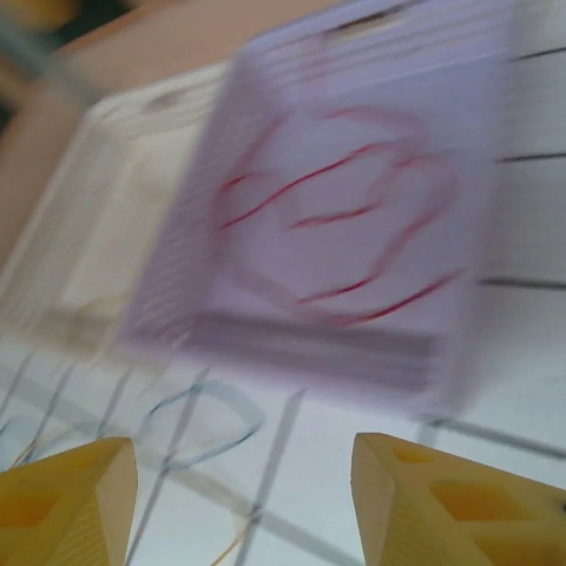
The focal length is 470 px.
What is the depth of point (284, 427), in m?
0.35
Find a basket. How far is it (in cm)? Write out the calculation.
Position in the image: (316, 262)
Edges: (193, 159), (486, 210)
Span in pixels = √((486 − 193)² + (210 − 159)²) = 297 px
Real span ≈ 24.9 cm
Distance = focal length × real span / span in pixels = 470 × 24.9 / 297 = 39.4 cm
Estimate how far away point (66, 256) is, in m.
0.61
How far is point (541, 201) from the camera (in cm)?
31.3
